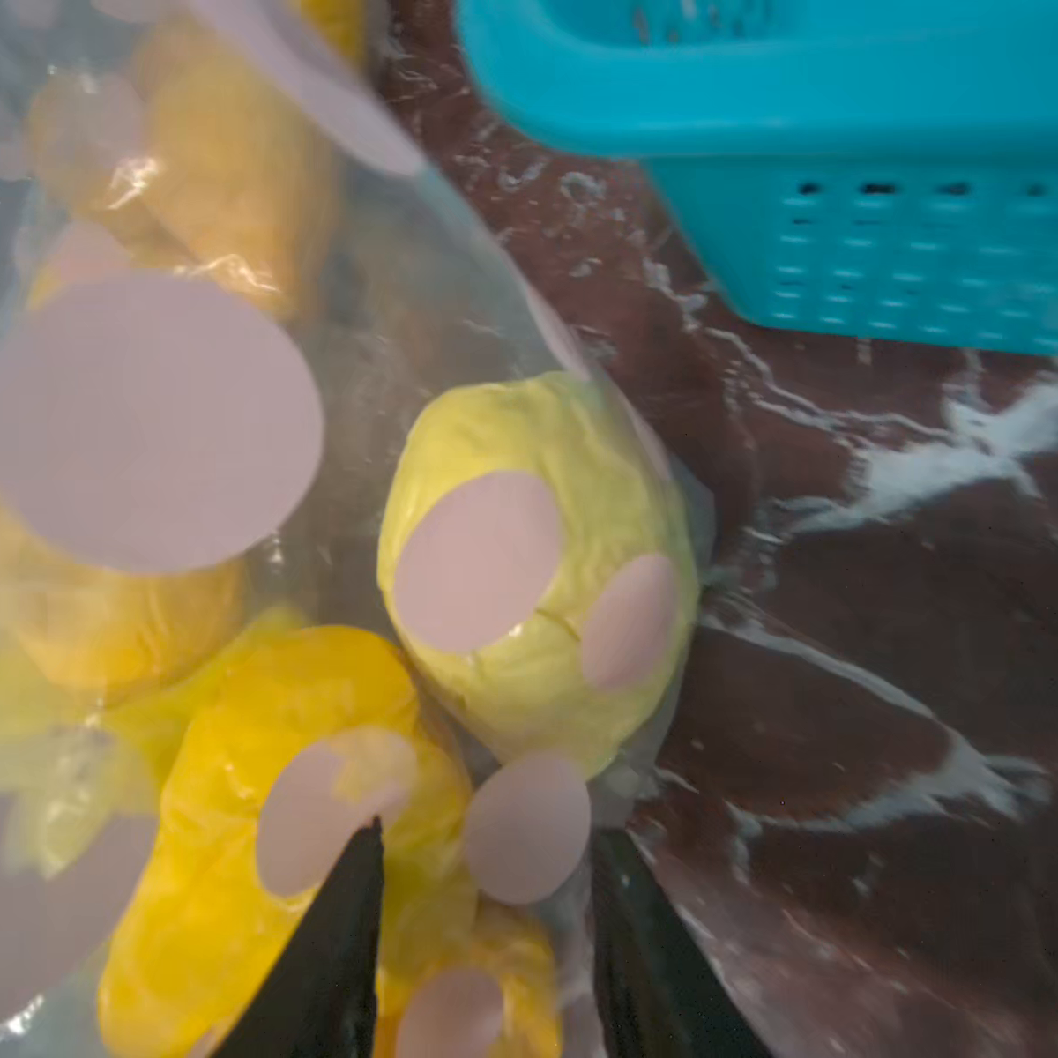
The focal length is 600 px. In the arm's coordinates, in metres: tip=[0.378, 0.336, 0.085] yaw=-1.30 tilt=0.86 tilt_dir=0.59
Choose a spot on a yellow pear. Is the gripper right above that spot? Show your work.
Yellow pear: pixel (439, 884)
Going straight down, the gripper lands at: (577, 815)
Offset right in the picture ≈ -0.010 m
Offset up in the picture ≈ -0.005 m
Picture right, in the arm's axes = (cos(yaw), sin(yaw)) = (cos(-1.30), sin(-1.30)) = (0.267, -0.964)
Picture up, in the arm's axes = (-sin(yaw), cos(yaw)) = (0.964, 0.267)
Move = offset right * picture right + offset up * picture up = -0.010 * (0.267, -0.964) + (-0.005) * (0.964, 0.267) = (-0.007, 0.008) m
Goal = tip + move = (0.378, 0.336) + (-0.007, 0.008) = (0.371, 0.344) m
Distance to move = sqrt((-0.007)^2 + 0.008^2) = 0.011 m
Lined up (within 0.02 m)? 0.011 < 0.02, so yes
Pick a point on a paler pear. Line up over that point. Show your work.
Paler pear: pixel (532, 549)
Going straight down, the gripper lands at: (577, 815)
Offset right in the picture ≈ 0.010 m (measured in the arm's xy plane; from this camera angle, the point appears left of the landing spot)
Offset up in the picture ≈ 0.045 m
Picture right, in the arm's axes = (cos(yaw), sin(yaw)) = (cos(-1.30), sin(-1.30)) = (0.267, -0.964)
Picture up, in the arm's axes = (-sin(yaw), cos(yaw)) = (0.964, 0.267)
Move = offset right * picture right + offset up * picture up = 0.010 * (0.267, -0.964) + 0.045 * (0.964, 0.267) = (0.046, 0.002) m
Goal = tip + move = (0.378, 0.336) + (0.046, 0.002) = (0.424, 0.338) m
Distance to move = sqrt(0.046^2 + 0.002^2) = 0.046 m
Lined up before moving (within 0.02 m)? 0.046 >= 0.02, so no
